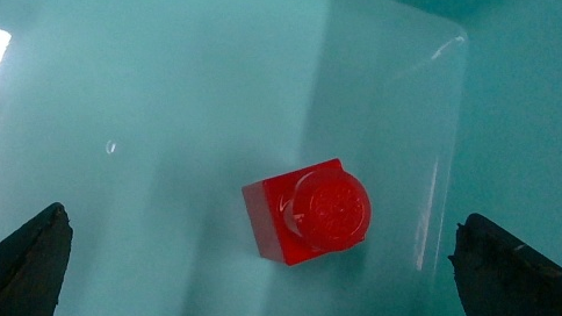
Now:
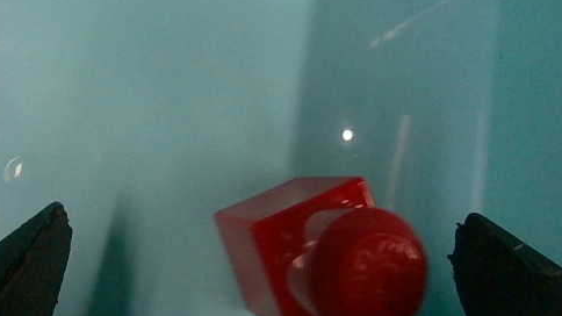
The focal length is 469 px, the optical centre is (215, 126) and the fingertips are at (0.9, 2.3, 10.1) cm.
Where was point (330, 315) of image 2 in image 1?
[304, 229]
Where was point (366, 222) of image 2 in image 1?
[330, 176]
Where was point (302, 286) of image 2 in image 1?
[291, 218]
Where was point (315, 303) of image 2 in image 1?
[296, 225]
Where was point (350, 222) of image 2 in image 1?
[320, 176]
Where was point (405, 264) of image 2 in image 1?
[352, 199]
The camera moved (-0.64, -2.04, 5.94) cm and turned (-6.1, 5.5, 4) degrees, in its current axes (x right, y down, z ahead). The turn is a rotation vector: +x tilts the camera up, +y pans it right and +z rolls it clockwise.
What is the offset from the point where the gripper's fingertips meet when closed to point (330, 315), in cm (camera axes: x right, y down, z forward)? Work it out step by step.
In image 1: (304, 229)
Lens distortion: small
Without the rotation = (304, 229) rotated by (6.1, -5.5, -4) degrees = (262, 172)
Disparity in y = 172 - 315 = -143 px
Pixels from centre = 172 - 126 = 46 px
Depth = (focal length · move down - pixels from centre · move ahead) / disparity = (469 · (-2.04) - 46 · 5.94) / (-143) = (-956.76 - 273.24) / (-143) = -1230 / (-143) = 8.6 cm
Right of the camera = (x - centre x) · depth / focal length = (330 - 215) · 8.6 / 469 = 2.1 cm
Down from the camera = (y - centre y) · depth / focal length = (315 - 126) · 8.6 / 469 = 3.5 cm
From the fingertips = (right, down, depth) - fingertips = (2.1, 3.5, 8.6) - (0.9, 2.3, 10.1) = (1.2, 1.2, -1.5) cm
Between the fingers? yes
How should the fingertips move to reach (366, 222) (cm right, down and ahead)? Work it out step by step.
In image 1: (330, 176)
Lens distortion: small
Without the rotation = (330, 176) rotated by (6.1, -5.5, -4) degrees = (284, 119)
Disparity in y = 119 - 222 = -103 px
Pixels from centre = 119 - 126 = -7 px
Depth = (focal length · move down - pixels from centre · move ahead) / disparity = (469 · (-2.04) - (-7) · 5.94) / (-103) = (-956.76 - (-41.58)) / (-103) = -915.18 / (-103) = 8.9 cm
Right of the camera = (x - centre x) · depth / focal length = (366 - 215) · 8.9 / 469 = 2.9 cm
Down from the camera = (y - centre y) · depth / focal length = (222 - 126) · 8.9 / 469 = 1.8 cm
From the fingertips = (right, down, depth) - fingertips = (2.9, 1.8, 8.9) - (0.9, 2.3, 10.1) = (2.0, -0.5, -1.2) cm
Between the fingers? maybe
